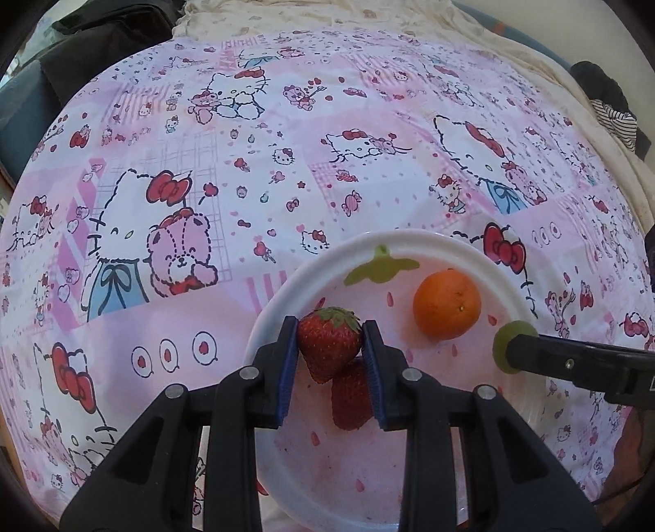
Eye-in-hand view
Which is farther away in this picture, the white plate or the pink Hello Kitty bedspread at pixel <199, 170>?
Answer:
pink Hello Kitty bedspread
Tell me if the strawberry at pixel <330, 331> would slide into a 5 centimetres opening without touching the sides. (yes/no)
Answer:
yes
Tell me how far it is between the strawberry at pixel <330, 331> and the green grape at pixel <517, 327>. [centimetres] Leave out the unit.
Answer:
10.8
